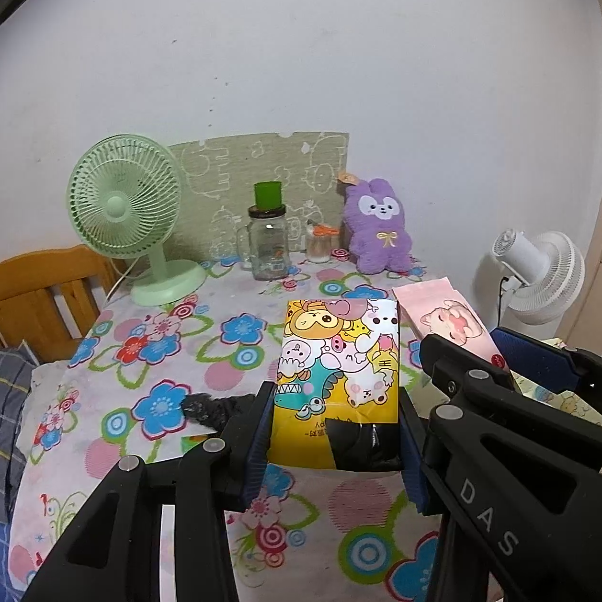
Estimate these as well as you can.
A gripper closing on the yellow cartoon tissue pack needs an opening of about 0.044 m.
The distance separating the yellow cartoon tissue pack at (335,414) and the green fan at (125,186) is roughly 0.443 m.
In this image, the depth of the green fan is roughly 0.326 m.
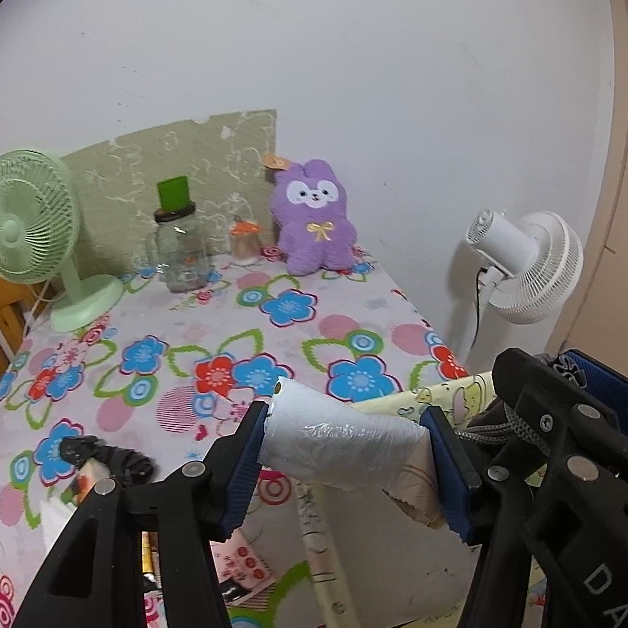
A gripper closing on the purple plush rabbit needs an opening of about 0.116 m.
The distance separating the white plastic-wrapped roll at (316,440) and the green lid at (173,191) is roughly 0.458 m.
In this image, the depth of the white plastic-wrapped roll is roughly 0.095 m.
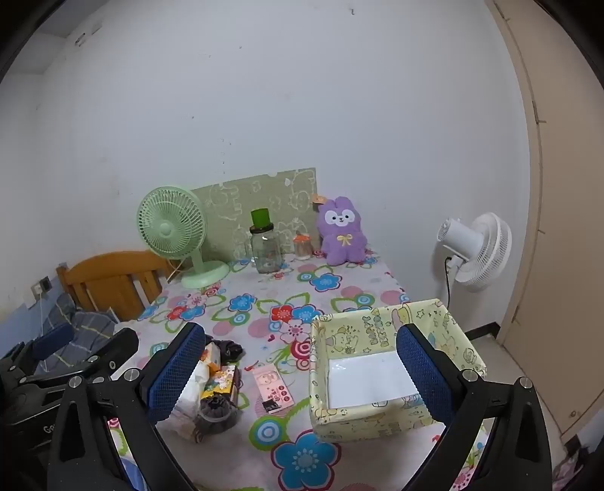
The distance separating the purple plush rabbit at (338,222) and the green lid at (261,219) is roughly 0.226 m.
In this image, the depth of the green lid is roughly 0.644 m.
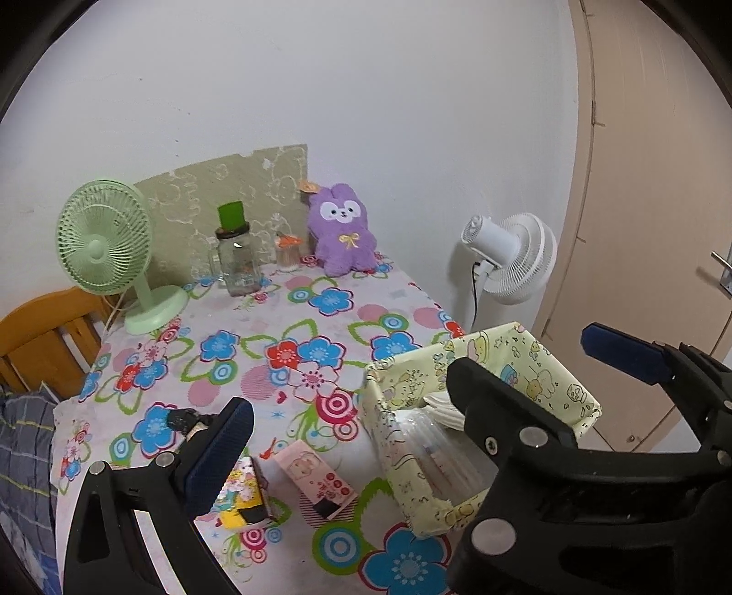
The distance separating the purple plush bunny at (336,219) and the green cap at (232,211) is roughly 0.219 m.
In this image, the depth of the purple plush bunny is roughly 0.568 m.
